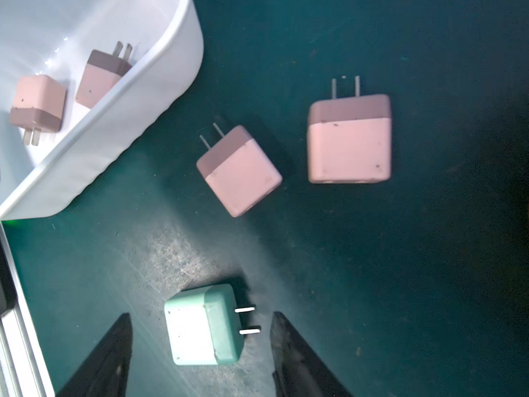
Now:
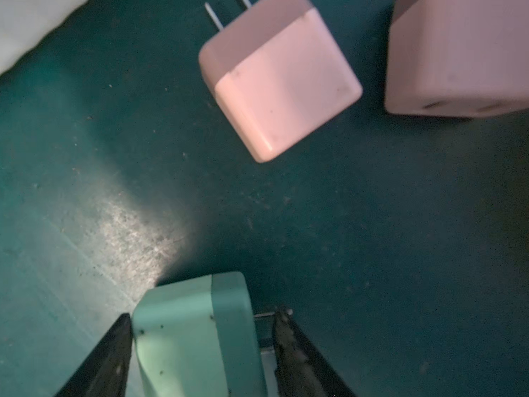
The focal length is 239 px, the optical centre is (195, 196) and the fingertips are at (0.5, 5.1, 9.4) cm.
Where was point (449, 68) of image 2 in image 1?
[323, 165]
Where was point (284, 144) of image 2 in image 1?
[242, 209]
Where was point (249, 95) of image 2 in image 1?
[221, 184]
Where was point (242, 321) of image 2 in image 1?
[221, 309]
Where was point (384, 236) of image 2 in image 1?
[319, 259]
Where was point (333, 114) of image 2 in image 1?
[265, 192]
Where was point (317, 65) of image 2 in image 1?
[253, 168]
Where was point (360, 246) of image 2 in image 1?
[305, 267]
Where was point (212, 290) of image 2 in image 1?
[207, 291]
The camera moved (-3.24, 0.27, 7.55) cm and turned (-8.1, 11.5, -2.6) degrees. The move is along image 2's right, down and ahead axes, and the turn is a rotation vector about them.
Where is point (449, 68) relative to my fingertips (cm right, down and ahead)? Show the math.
In image 1: (323, 165)
Lens distortion: small
Without the rotation = (323, 165) rotated by (8.1, -11.5, 2.6) degrees = (271, 138)
Disparity in x = 271 − 449 = -178 px
Pixels from centre = 271 − 195 = 76 px
Depth = (focal length × move right − pixels from centre × move ahead) ÷ disparity = (239 × (-3.24) − 76 × 7.55) ÷ (-178) = (-774.36 − 573.8) ÷ (-178) = -1348.16 ÷ (-178) = 7.6 cm
Right of the camera ≈ 8.1 cm
Down from the camera ≈ -3.8 cm
From the fingertips = (right, down, depth) − fingertips = (8.1, -3.8, 7.6) − (0.5, 5.1, 9.4) = (7.6, -8.9, -1.8) cm
Between the fingers? no
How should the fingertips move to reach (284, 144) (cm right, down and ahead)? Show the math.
In image 1: (242, 209)
Lens distortion: small
Without the rotation = (242, 209) rotated by (8.1, -11.5, 2.6) degrees = (194, 176)
Disparity in x = 194 − 284 = -90 px
Pixels from centre = 194 − 195 = -1 px
Depth = (focal length × move right − pixels from centre × move ahead) ÷ disparity = (239 × (-3.24) − (-1) × 7.55) ÷ (-90) = (-774.36 − (-7.55)) ÷ (-90) = -766.81 ÷ (-90) = 8.5 cm
Right of the camera ≈ 3.2 cm
Down from the camera ≈ -1.7 cm
From the fingertips = (right, down, depth) − fingertips = (3.2, -1.7, 8.5) − (0.5, 5.1, 9.4) = (2.7, -6.8, -0.9) cm
Between the fingers? no
